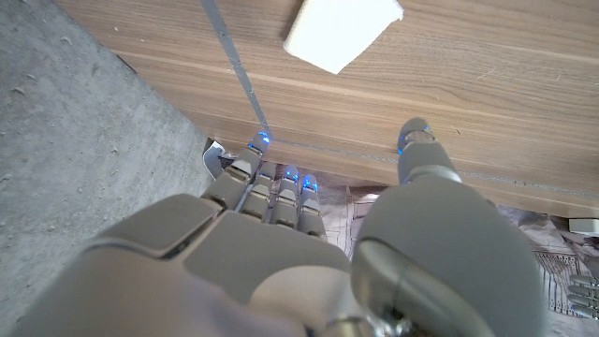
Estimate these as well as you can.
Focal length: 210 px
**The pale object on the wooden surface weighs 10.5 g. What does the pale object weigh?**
10.5 g

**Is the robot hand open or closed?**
Open

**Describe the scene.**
A grey robotic hand with blue lights at its fingertips reaches over a wood-grain surface marked with strips of grey tape. A pale, flat-sided object lies on the surface near the top of the view. A rough grey surface fills the left side, and part of another robotic hand shows at the lower right.

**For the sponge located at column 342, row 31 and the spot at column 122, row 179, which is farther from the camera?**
spot at column 122, row 179

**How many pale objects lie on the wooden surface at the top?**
There is one pale object there.

